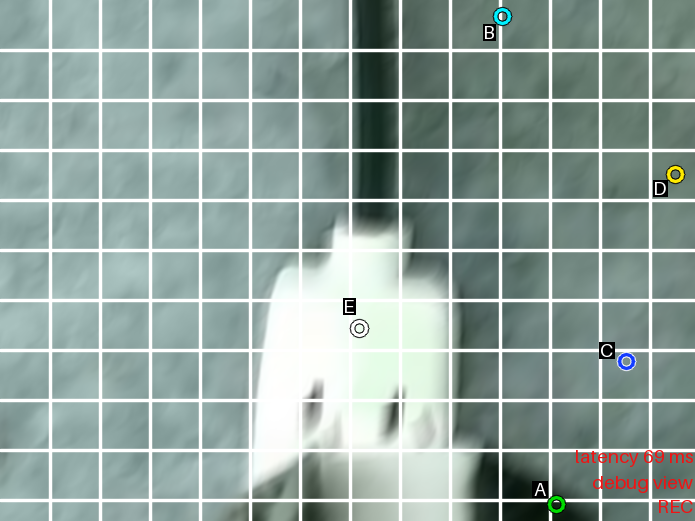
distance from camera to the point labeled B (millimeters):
154
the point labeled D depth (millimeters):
159
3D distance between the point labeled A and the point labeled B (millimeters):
77
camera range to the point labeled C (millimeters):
167
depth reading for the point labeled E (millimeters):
148
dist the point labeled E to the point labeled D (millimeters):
57
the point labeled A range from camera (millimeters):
110
